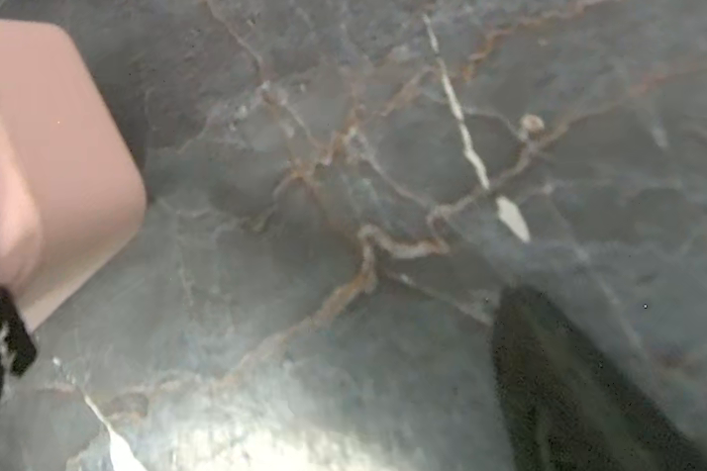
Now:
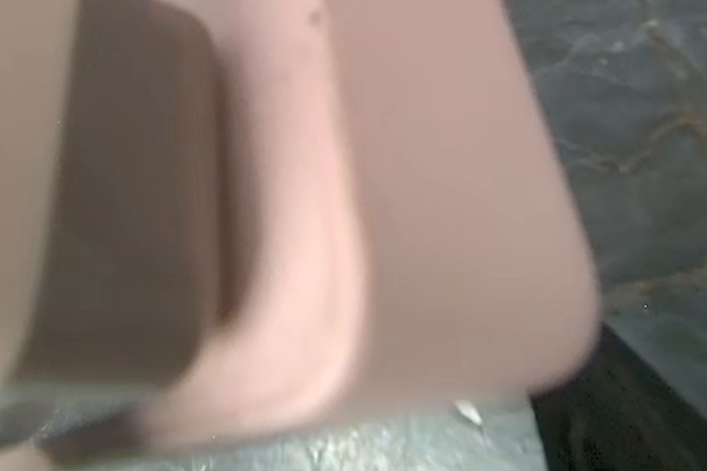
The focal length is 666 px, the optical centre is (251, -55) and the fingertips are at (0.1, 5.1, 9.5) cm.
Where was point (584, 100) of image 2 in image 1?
[222, 166]
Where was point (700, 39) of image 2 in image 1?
[300, 96]
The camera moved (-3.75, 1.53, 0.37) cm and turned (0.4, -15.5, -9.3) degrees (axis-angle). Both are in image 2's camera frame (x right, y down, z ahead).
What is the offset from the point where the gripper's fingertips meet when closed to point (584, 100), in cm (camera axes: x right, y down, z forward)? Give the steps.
Match in image 1: (222, 166)
Lens distortion: small
Corrected for the turn = (222, 166) rotated by (-0.4, 15.5, 9.3) degrees = (367, 182)
Disparity in x = 367 − 584 = -217 px
Pixels from centre = 367 − 251 = 116 px
Depth = (focal length × move right − pixels from centre × move ahead) ÷ disparity = (666 × (-3.75) − 116 × 0.37) ÷ (-217) = (-2497.5 − 42.92) ÷ (-217) = -2540.42 ÷ (-217) = 11.7 cm
Right of the camera = (x − centre x) × depth ÷ focal length = (584 − 251) × 11.7 ÷ 666 = 5.8 cm
Down from the camera = (y − centre y) × depth ÷ focal length = (100 − (-55)) × 11.7 ÷ 666 = 2.7 cm
From the fingertips = (right, down, depth) − fingertips = (5.8, 2.7, 11.7) − (0.1, 5.1, 9.5) = (5.7, -2.4, 2.2) cm
Between the fingers? no
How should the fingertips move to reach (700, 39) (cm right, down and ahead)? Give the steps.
Match in image 1: (300, 96)
Lens distortion: small
Corrected for the turn = (300, 96) rotated by (-0.4, 15.5, 9.3) degrees = (461, 131)
Disparity in x = 461 − 700 = -239 px
Pixels from centre = 461 − 251 = 210 px
Depth = (focal length × move right − pixels from centre × move ahead) ÷ disparity = (666 × (-3.75) − 210 × 0.37) ÷ (-239) = (-2497.5 − 77.7) ÷ (-239) = -2575.2 ÷ (-239) = 10.8 cm
Right of the camera = (x − centre x) × depth ÷ focal length = (700 − 251) × 10.8 ÷ 666 = 7.3 cm
Down from the camera = (y − centre y) × depth ÷ focal length = (39 − (-55)) × 10.8 ÷ 666 = 1.5 cm
From the fingertips = (right, down, depth) − fingertips = (7.3, 1.5, 10.8) − (0.1, 5.1, 9.5) = (7.2, -3.6, 1.3) cm
Between the fingers? no
